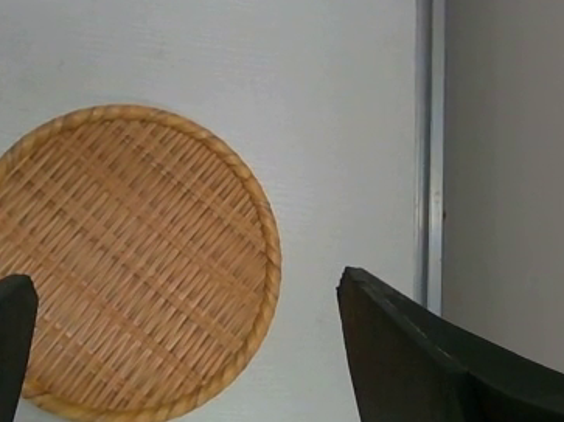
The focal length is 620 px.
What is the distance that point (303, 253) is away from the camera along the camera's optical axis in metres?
0.392

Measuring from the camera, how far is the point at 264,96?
1.302 feet

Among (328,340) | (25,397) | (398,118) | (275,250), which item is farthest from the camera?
(398,118)

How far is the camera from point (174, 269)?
0.351 m

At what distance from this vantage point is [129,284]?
0.342 meters

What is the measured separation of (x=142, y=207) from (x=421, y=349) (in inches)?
10.77

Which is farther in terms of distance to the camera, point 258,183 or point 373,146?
point 373,146

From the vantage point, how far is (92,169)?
13.34 inches

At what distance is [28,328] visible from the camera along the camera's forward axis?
138 mm

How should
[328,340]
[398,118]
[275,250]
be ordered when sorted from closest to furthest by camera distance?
[275,250] → [328,340] → [398,118]

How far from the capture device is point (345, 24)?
42.5 cm

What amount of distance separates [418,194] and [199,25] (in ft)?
0.614

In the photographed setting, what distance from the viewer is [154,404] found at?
12.96 inches

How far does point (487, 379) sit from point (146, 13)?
345 mm

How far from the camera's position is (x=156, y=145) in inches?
13.78

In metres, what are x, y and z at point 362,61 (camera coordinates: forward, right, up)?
(0.426, 0.054, 0.102)

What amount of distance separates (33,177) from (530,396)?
0.300 meters

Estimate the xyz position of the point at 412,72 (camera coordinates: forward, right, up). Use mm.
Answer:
(440, 90, 97)

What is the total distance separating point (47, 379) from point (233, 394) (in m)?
0.110

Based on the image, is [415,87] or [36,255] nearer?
[36,255]

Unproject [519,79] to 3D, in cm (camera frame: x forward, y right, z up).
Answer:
(41.8, 15.3, 8.6)

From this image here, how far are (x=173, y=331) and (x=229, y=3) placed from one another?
211 mm

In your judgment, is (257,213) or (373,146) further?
(373,146)
